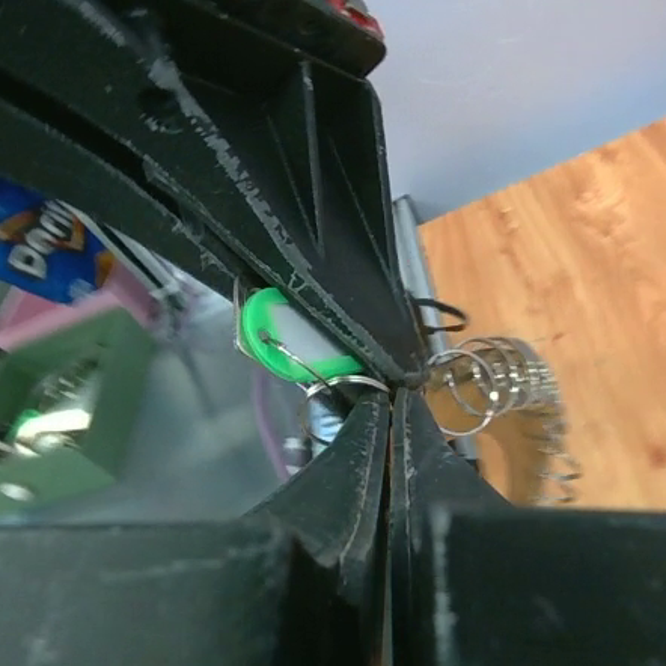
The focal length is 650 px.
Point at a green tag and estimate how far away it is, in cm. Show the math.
Position in the image: (271, 320)
Edge pixels: (244, 304), (327, 379)
Apparent size = sqrt((327 - 244)^2 + (379 - 304)^2) = 112 px
True size ≈ 2.4 cm
Distance from the camera = focal length * true size / apparent size = 650 * 2.4 / 112 = 13.9 cm
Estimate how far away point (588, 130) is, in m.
0.690
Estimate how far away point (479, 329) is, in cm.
56.0
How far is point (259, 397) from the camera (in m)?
0.609
